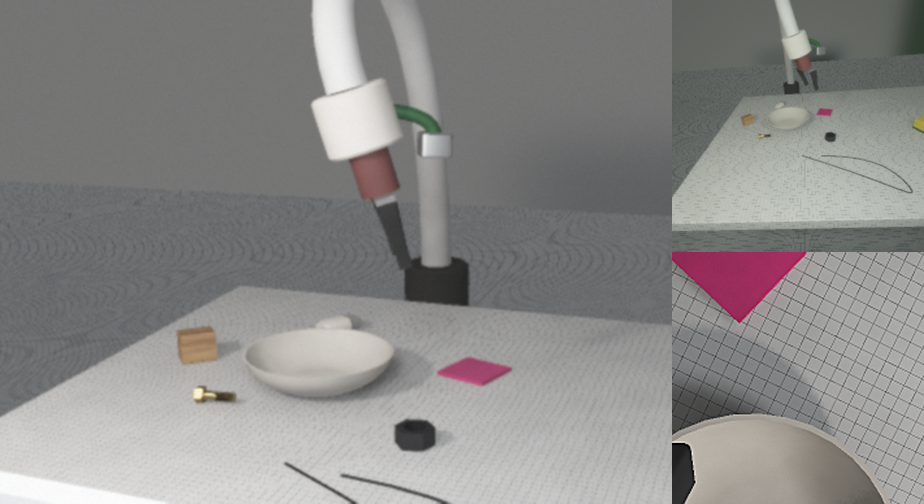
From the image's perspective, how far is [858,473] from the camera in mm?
214

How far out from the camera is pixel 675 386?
0.238 metres

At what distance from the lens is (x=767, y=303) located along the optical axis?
0.232 meters

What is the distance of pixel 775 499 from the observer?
24.0cm

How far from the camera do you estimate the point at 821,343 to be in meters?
0.233
